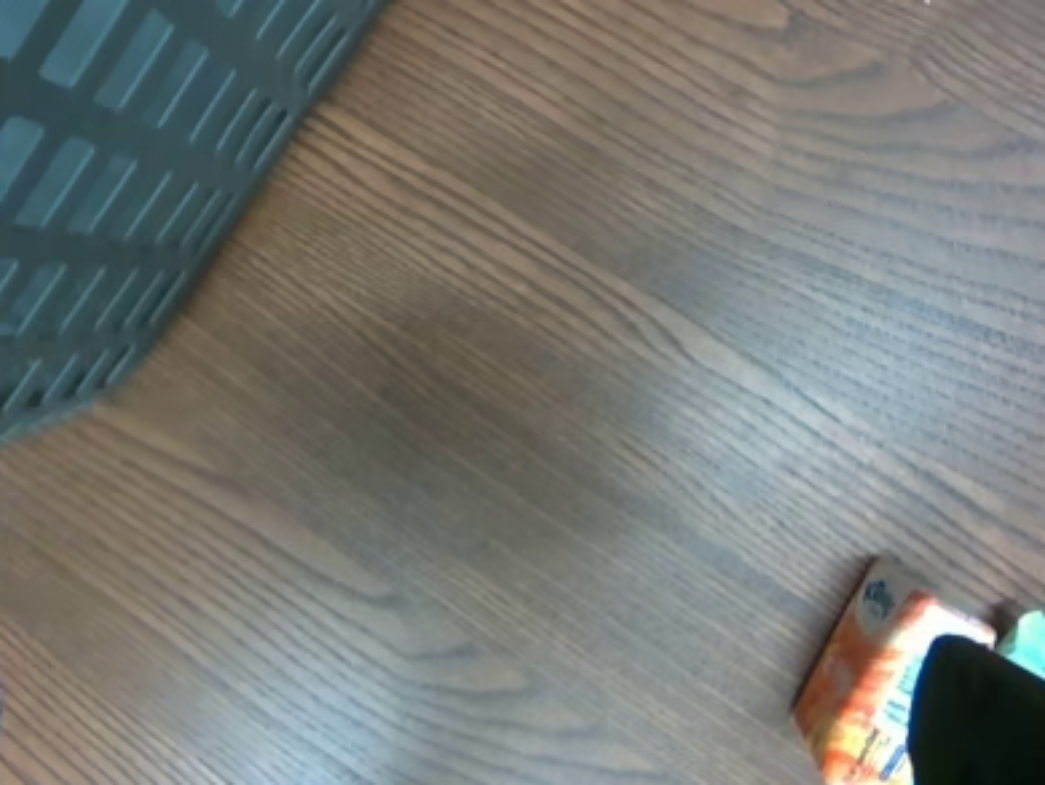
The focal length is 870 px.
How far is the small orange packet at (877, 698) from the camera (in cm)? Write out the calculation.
True size: about 7.4 cm
Opposite edges: (827, 784), (935, 599)
Size in pixels = sqrt((935 - 827)^2 + (784 - 599)^2) = 214 px
Distance = focal length * true size / size in pixels = 870 * 7.4 / 214 = 30.1 cm
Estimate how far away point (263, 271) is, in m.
0.379
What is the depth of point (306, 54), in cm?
31.9
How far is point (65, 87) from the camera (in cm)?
19.7
